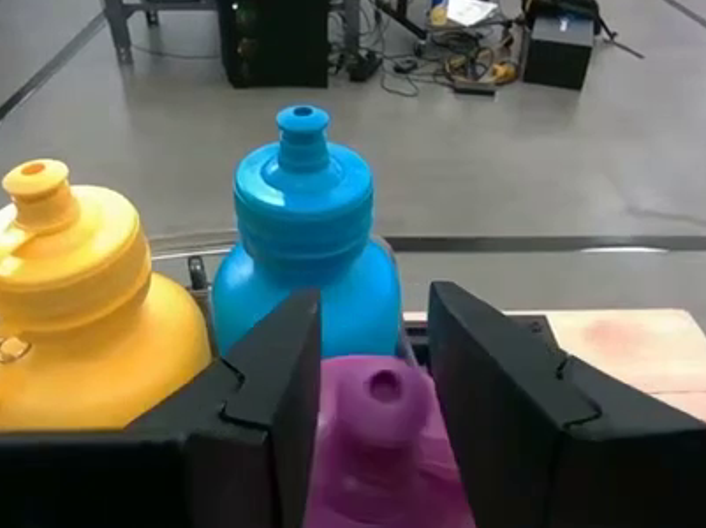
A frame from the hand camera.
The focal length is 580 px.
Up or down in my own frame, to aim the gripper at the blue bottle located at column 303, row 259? down
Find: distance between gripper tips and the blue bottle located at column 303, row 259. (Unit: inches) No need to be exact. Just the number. 3
